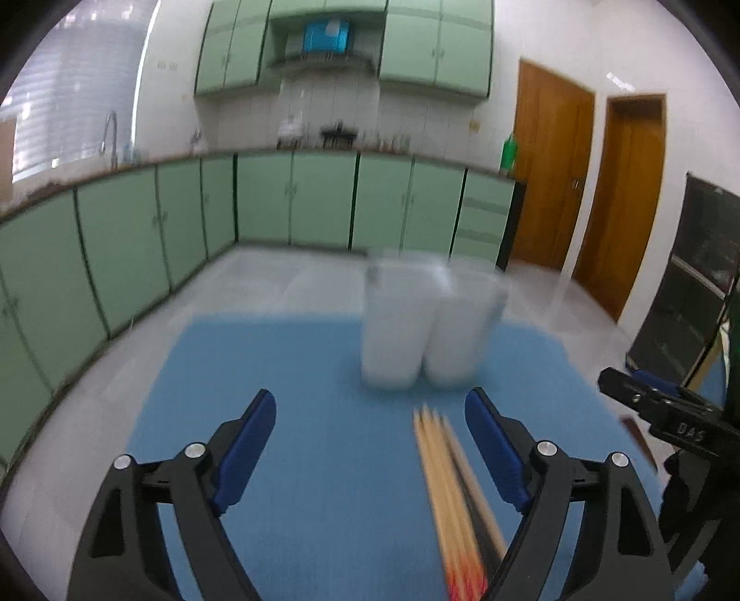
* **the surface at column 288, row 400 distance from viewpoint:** 0.27 meters.
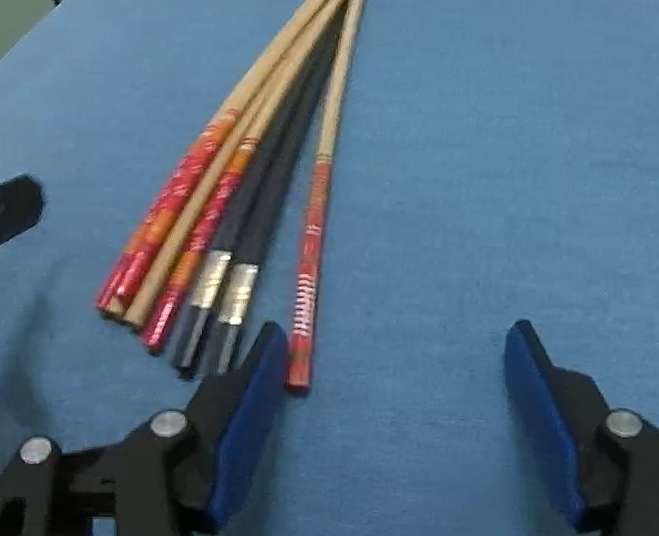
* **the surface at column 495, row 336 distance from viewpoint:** 0.13 meters.
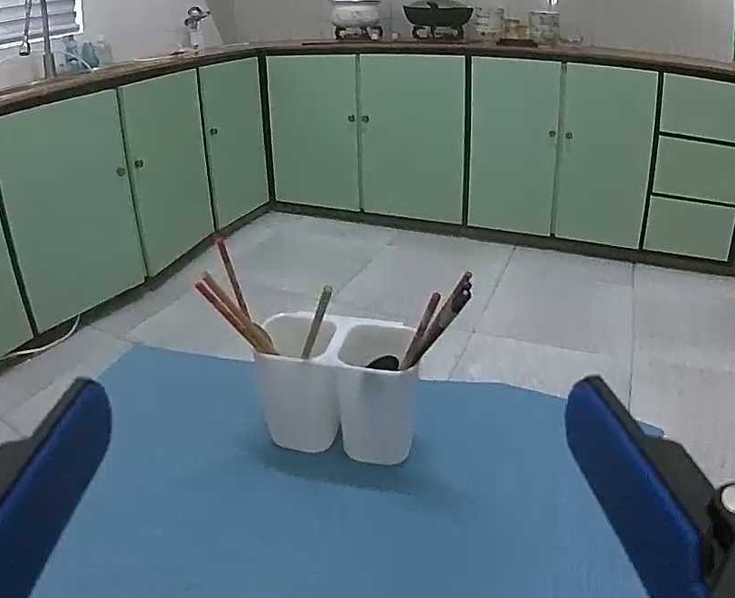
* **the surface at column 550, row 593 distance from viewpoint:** 0.38 meters.
